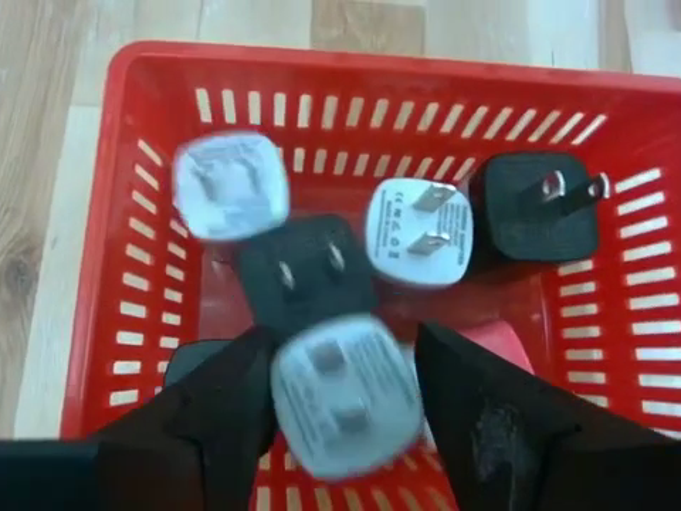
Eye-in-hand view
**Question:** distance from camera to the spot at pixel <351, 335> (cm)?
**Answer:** 9.6 cm.

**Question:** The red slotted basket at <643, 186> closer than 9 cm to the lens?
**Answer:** No.

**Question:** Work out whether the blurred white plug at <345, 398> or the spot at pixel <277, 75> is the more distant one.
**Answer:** The spot at pixel <277, 75>.

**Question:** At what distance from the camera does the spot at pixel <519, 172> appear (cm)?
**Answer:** 13.3 cm.

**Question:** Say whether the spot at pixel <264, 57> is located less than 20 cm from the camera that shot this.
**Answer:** Yes.

